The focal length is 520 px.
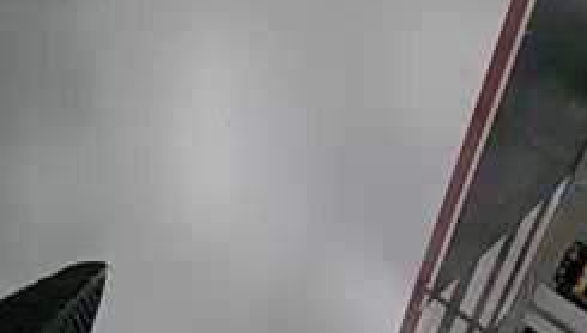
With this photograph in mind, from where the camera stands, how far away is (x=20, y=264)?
220 millimetres

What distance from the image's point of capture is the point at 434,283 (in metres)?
3.74

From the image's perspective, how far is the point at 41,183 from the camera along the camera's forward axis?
0.21 meters

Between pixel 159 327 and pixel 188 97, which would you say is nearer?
pixel 188 97

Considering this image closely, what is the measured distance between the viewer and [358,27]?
30.4cm

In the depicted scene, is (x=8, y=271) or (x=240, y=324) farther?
(x=240, y=324)

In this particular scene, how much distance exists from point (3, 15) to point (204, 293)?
0.20m

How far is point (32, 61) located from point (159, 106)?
0.194 ft

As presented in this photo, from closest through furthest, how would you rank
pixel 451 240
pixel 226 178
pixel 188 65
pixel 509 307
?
pixel 188 65, pixel 226 178, pixel 451 240, pixel 509 307

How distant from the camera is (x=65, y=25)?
0.600 ft

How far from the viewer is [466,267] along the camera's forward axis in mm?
4136

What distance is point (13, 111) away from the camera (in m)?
0.18

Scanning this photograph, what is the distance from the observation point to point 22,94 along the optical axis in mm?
184

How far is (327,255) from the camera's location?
418 millimetres

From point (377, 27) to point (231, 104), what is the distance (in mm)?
116

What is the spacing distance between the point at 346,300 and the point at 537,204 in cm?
523.8

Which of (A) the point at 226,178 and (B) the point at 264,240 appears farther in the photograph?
(B) the point at 264,240

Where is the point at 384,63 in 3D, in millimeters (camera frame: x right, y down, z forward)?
(62, -70, 345)

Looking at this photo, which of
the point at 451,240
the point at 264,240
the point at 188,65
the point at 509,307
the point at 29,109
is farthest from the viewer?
the point at 509,307

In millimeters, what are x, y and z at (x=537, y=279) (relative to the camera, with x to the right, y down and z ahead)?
(3241, 1490, 6849)

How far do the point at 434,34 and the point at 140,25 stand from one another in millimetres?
241

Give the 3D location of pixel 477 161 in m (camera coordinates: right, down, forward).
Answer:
(1.162, -0.032, 3.226)

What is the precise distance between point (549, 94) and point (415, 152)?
381.2 cm
